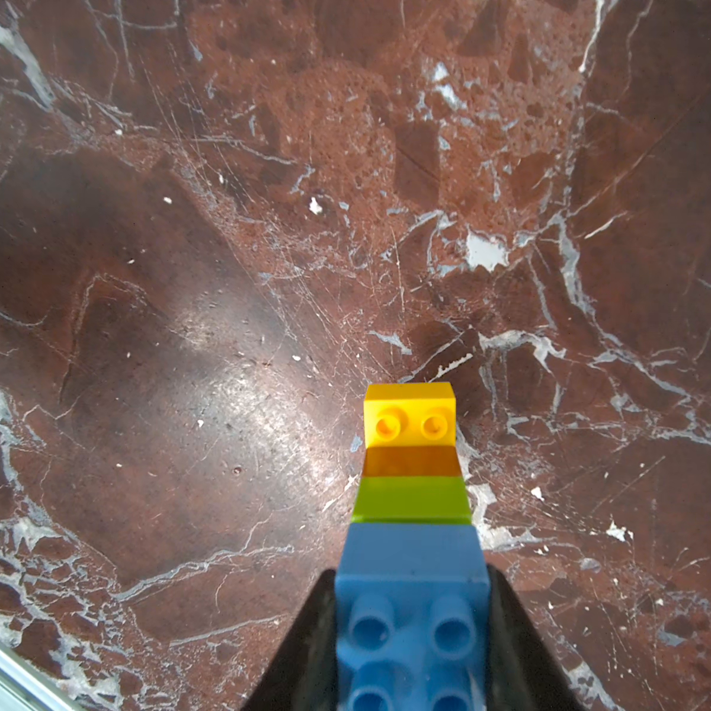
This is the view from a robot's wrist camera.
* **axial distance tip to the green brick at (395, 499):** 2.3 cm
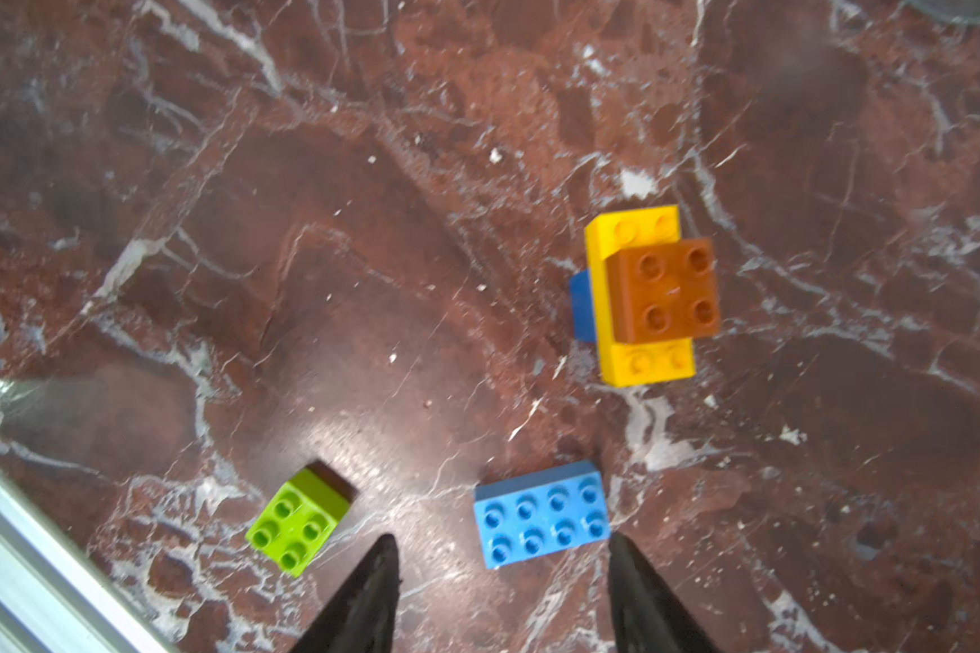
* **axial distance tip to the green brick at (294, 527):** 6.1 cm
